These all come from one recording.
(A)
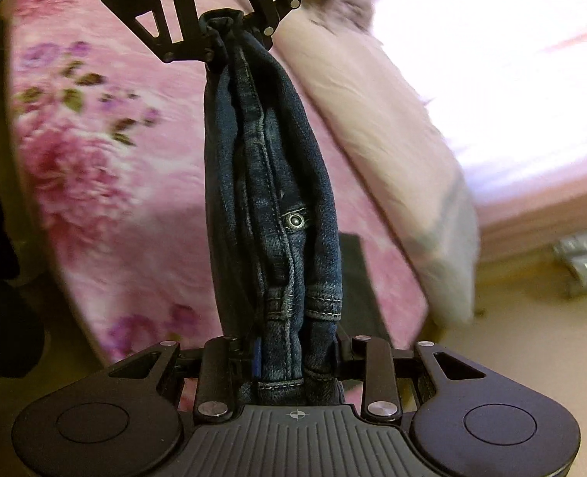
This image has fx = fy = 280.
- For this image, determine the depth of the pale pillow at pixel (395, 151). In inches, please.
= 32.4
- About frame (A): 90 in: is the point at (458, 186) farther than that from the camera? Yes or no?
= No
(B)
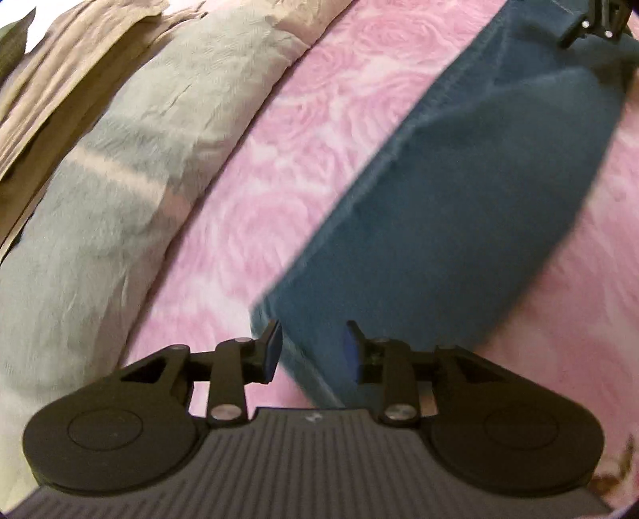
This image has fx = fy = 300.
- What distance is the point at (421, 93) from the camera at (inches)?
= 9.7
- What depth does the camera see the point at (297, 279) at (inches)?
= 9.3
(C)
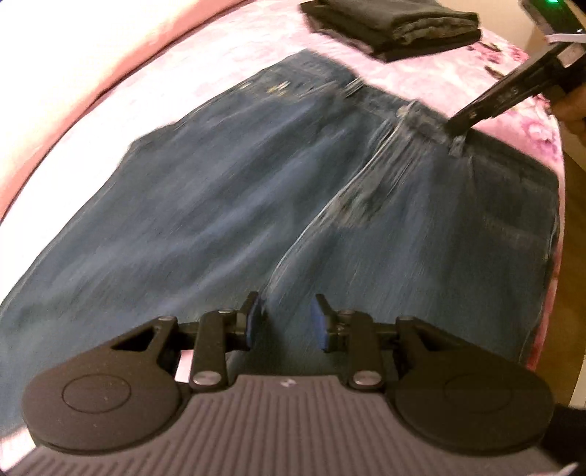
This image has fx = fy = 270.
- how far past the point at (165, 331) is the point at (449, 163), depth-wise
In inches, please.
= 5.2
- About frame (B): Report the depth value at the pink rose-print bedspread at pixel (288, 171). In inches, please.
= 10.7
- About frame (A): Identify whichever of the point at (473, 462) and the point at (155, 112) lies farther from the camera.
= point at (155, 112)
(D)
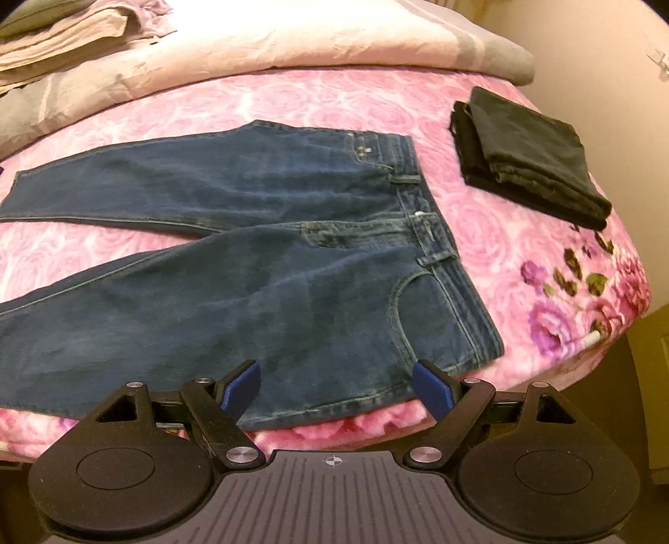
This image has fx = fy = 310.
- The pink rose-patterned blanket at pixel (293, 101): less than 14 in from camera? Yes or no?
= No
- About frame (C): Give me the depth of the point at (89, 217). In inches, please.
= 9.6
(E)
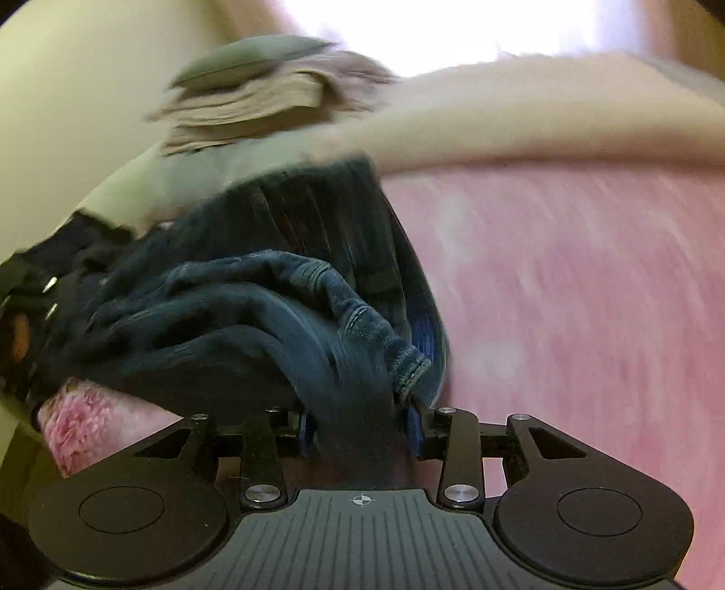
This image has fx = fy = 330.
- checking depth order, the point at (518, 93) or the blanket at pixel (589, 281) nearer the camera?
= blanket at pixel (589, 281)
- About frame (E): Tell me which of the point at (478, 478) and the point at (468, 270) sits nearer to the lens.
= point at (478, 478)
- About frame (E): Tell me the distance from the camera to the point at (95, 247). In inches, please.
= 29.3
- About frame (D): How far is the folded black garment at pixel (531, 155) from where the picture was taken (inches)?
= 16.4
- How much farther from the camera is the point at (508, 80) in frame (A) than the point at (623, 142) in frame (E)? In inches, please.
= 27.9
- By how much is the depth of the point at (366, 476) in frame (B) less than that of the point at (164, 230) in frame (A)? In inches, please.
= 15.5
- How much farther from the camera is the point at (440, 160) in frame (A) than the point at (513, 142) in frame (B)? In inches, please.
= 34.9
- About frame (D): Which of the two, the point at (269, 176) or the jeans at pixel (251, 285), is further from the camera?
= point at (269, 176)
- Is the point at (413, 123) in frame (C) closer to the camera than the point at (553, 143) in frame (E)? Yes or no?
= Yes
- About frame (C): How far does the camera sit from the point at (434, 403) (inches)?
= 1.9
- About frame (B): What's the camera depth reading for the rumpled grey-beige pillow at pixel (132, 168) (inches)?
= 9.8
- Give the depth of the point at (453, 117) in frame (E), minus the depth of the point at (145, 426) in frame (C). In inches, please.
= 17.7
